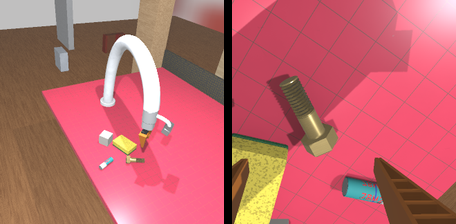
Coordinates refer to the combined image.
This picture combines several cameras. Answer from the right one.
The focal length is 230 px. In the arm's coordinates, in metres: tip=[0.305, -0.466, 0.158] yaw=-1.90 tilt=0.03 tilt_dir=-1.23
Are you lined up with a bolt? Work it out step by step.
Bolt: at (309, 119)
Spot straight below the gripper: (307, 83)
Offset right in the image ~ 0.000 m
Offset up in the image ~ -0.028 m
Image right, in the arm's axes = (cos(yaw), sin(yaw)) = (cos(-1.90), sin(-1.90)) = (-0.323, -0.946)
Image up, in the arm's axes = (-sin(yaw), cos(yaw)) = (0.946, -0.323)
Move = offset right * image right + offset up * image up = 0.000 * (-0.323, -0.946) + (-0.028) * (0.946, -0.323) = (-0.026, 0.009) m
Goal = tip + move = (0.305, -0.466) + (-0.026, 0.009) = (0.279, -0.457) m
Length of the move = sqrt((-0.026)**2 + 0.009**2) = 0.028 m
Lined up (within 0.02 m)? 0.028 >= 0.02, so no
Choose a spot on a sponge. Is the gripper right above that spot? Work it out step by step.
Sponge: at (260, 177)
Spot straight below the gripper: (307, 83)
Offset right in the image ~ -0.049 m
Offset up in the image ~ -0.090 m
Image right, in the arm's axes = (cos(yaw), sin(yaw)) = (cos(-1.90), sin(-1.90)) = (-0.323, -0.946)
Image up, in the arm's axes = (-sin(yaw), cos(yaw)) = (0.946, -0.323)
Move = offset right * image right + offset up * image up = -0.049 * (-0.323, -0.946) + (-0.090) * (0.946, -0.323) = (-0.069, 0.075) m
Goal = tip + move = (0.305, -0.466) + (-0.069, 0.075) = (0.236, -0.391) m
Length of the move = sqrt((-0.069)**2 + 0.075**2) = 0.102 m
Lined up (within 0.02 m)? 0.102 >= 0.02, so no
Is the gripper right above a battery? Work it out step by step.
Battery: at (361, 190)
Spot straight below the gripper: (307, 83)
Offset right in the image ~ 0.058 m
Offset up in the image ~ -0.118 m
Image right, in the arm's axes = (cos(yaw), sin(yaw)) = (cos(-1.90), sin(-1.90)) = (-0.323, -0.946)
Image up, in the arm's axes = (-sin(yaw), cos(yaw)) = (0.946, -0.323)
Move = offset right * image right + offset up * image up = 0.058 * (-0.323, -0.946) + (-0.118) * (0.946, -0.323) = (-0.130, -0.017) m
Goal = tip + move = (0.305, -0.466) + (-0.130, -0.017) = (0.175, -0.483) m
Length of the move = sqrt((-0.130)**2 + (-0.017)**2) = 0.131 m
Lined up (within 0.02 m)? 0.131 >= 0.02, so no
